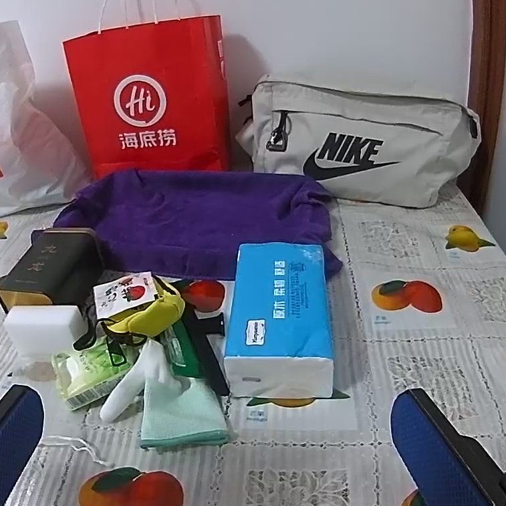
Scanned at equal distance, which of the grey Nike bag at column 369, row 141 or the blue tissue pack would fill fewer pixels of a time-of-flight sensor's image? The blue tissue pack
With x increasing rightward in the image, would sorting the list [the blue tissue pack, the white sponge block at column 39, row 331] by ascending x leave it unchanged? No
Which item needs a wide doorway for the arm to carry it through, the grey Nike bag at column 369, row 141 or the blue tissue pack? The grey Nike bag
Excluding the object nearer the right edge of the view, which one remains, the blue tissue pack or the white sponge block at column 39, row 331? The white sponge block
